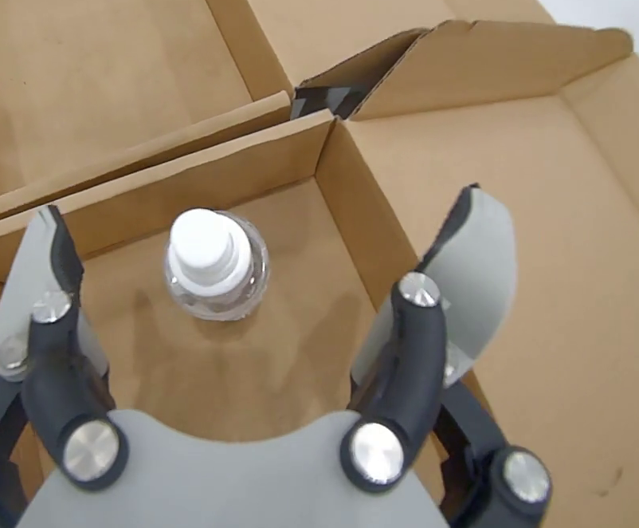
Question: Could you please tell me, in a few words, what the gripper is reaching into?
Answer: An open cardboard box

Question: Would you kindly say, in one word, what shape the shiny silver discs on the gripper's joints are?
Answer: Round

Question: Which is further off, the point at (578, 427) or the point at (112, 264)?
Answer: point at (112, 264)

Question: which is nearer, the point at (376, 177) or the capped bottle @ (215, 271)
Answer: capped bottle @ (215, 271)

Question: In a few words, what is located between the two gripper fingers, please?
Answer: A clear bottle with a white top

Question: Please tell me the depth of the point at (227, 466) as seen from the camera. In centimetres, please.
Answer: 6.1

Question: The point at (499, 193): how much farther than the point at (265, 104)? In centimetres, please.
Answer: 3.8

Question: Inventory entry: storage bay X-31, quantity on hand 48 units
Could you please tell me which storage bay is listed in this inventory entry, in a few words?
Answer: X-31

